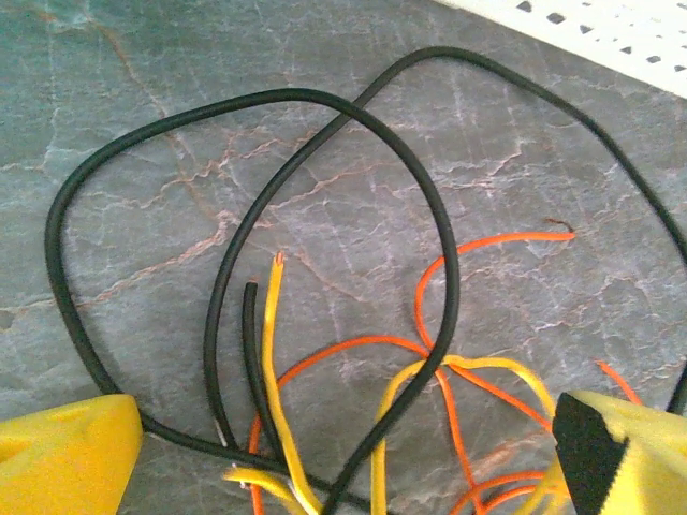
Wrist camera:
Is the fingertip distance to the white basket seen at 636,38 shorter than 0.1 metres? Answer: no
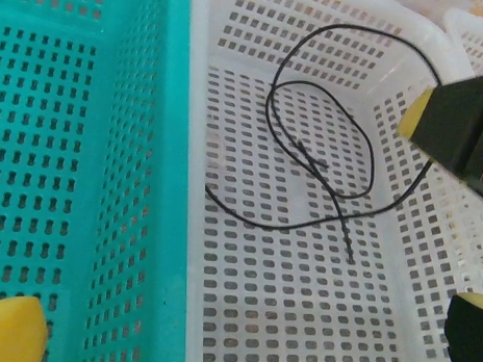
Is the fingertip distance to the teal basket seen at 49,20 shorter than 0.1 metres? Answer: no
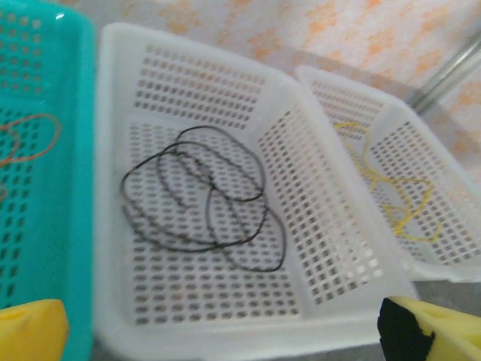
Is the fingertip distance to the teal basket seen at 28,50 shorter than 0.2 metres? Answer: no
